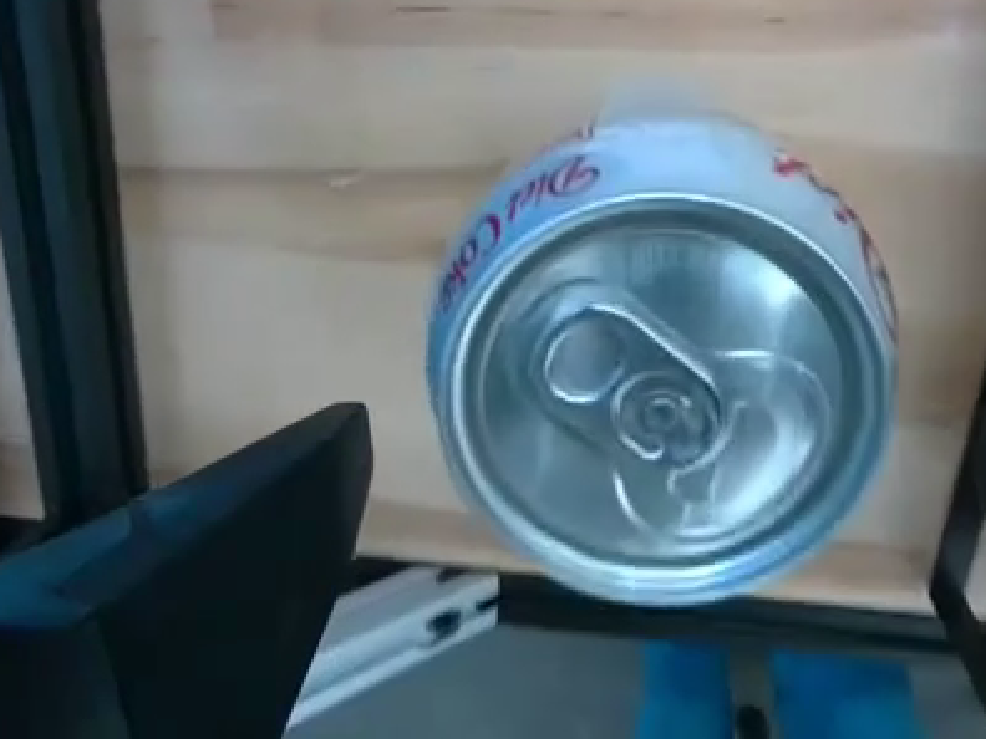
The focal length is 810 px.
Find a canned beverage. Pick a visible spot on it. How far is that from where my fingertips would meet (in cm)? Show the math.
Where the fingertips would meet: at (677, 439), depth: about 11.0 cm
Canned beverage: at (663, 312), depth: about 9.8 cm
Ahead = object depth - fingertip depth = 9.8 - 11.0 = -1.2 cm
Right of the fingertips: about -0.3 cm
Down from the fingertips: about -1.7 cm
Total distance = sqrt(ahead^2 + right^2 + down^2) = sqrt((-1.2)^2 + (-0.3)^2 + (-1.7)^2) = 2.1 cm
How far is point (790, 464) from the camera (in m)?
0.10
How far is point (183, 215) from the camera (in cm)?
22.6
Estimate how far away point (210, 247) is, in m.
0.23
